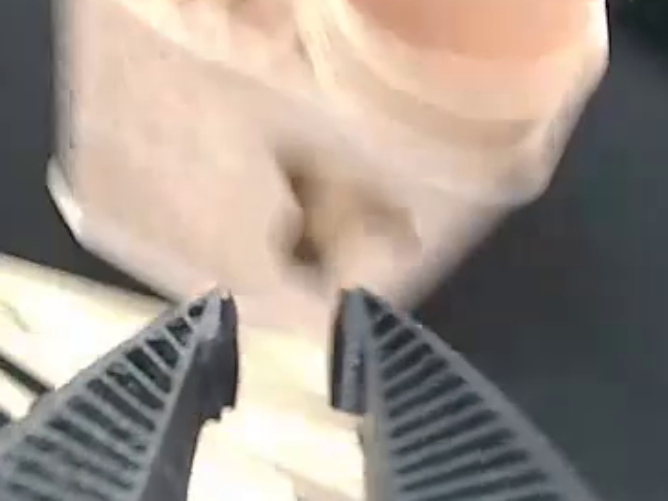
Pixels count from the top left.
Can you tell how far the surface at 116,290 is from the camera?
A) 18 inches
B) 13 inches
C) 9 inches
B

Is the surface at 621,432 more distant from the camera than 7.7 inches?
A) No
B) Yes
B

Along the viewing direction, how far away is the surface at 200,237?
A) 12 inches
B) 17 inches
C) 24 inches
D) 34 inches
A

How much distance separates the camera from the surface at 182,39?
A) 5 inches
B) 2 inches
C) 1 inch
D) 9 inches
D

